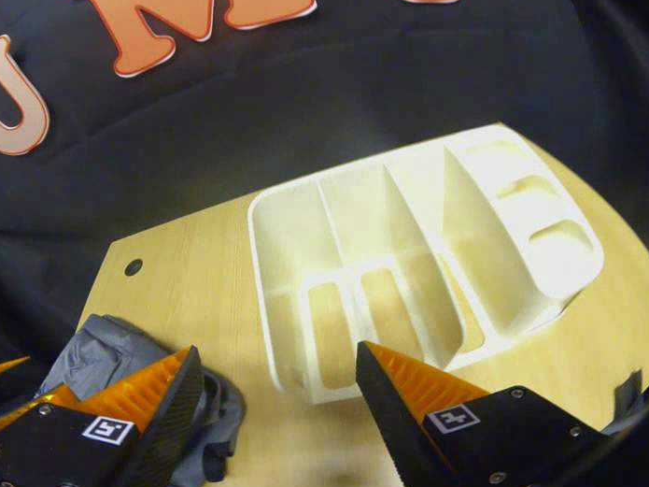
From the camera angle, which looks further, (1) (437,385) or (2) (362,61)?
(2) (362,61)

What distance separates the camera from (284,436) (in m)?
0.276

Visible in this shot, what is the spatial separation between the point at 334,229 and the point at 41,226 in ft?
2.653

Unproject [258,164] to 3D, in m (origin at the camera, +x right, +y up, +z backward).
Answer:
(-0.138, 0.190, -0.606)

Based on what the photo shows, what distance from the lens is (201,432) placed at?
254 millimetres

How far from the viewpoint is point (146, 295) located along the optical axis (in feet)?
1.672

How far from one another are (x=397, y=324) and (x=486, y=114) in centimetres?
61.1

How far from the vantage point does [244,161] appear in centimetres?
58.8

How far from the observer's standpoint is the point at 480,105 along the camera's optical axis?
574 millimetres

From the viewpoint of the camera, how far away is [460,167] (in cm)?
32.6

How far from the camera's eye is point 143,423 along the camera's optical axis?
0.068 metres

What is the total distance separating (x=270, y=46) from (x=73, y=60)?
0.356 metres

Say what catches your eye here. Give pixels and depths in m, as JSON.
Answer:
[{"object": "bag", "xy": [105, 359], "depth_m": 0.341}, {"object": "table", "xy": [190, 298], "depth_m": 0.478}]

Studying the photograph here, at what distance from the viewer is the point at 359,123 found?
57.1cm

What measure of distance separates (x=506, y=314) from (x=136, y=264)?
28.29 inches

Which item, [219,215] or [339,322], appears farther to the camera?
[219,215]

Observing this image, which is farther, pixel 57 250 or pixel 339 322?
pixel 57 250

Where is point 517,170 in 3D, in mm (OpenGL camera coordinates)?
(224, 87, -279)
